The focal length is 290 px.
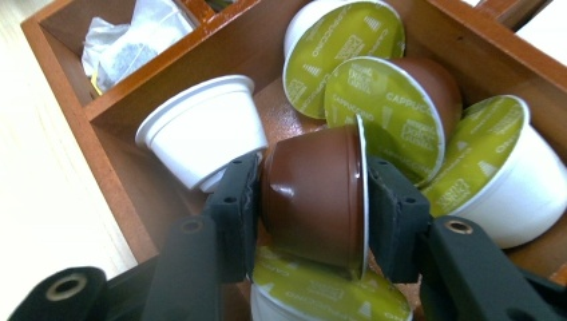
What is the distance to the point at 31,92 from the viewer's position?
18.2cm

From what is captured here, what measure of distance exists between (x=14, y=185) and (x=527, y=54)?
0.239 m

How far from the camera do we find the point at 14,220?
6.02 inches

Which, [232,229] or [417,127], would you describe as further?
[417,127]

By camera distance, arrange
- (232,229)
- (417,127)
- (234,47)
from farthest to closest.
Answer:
(234,47) → (417,127) → (232,229)

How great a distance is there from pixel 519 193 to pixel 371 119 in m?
0.049

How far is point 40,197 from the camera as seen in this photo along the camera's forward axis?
15.5cm

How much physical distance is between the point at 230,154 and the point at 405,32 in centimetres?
8.4

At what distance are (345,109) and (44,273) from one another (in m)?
0.162

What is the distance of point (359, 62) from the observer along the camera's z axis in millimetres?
103

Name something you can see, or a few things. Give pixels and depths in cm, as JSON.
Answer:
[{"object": "brown coffee capsule", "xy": [314, 194], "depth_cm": 7.4}, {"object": "white capsule", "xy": [201, 126], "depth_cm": 10.3}]

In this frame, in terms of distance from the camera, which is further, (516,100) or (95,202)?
(95,202)

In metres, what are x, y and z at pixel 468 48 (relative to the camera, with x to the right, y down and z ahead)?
(0.063, -0.038, 0.097)

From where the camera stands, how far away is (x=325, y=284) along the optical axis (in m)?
0.074

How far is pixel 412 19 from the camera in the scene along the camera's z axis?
10.9cm

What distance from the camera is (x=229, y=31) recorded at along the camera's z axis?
113 millimetres

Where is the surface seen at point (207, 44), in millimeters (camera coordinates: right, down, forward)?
(-29, -45, 112)

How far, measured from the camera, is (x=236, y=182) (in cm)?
7.8
